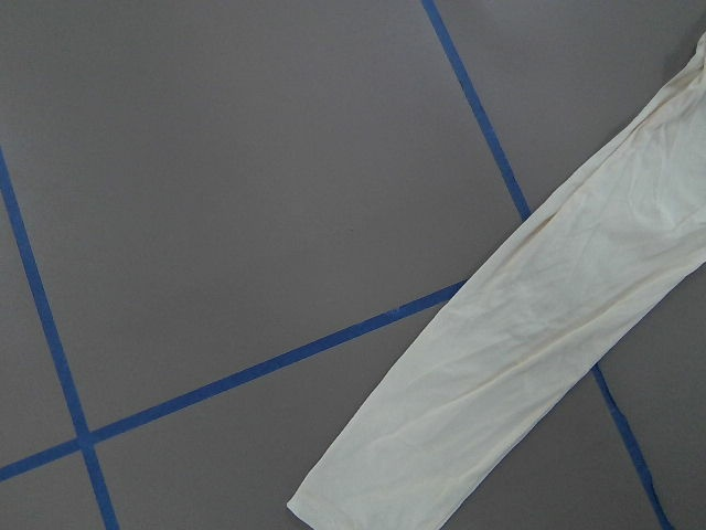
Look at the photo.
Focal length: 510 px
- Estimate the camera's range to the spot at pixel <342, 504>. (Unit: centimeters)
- 39.6 centimeters
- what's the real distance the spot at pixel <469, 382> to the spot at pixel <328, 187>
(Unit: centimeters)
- 19.9 centimeters
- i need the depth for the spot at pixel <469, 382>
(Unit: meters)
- 0.412 meters
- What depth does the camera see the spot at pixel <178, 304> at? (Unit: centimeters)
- 41.8 centimeters
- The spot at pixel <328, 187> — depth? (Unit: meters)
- 0.436 meters
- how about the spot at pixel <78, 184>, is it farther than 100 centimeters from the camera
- No
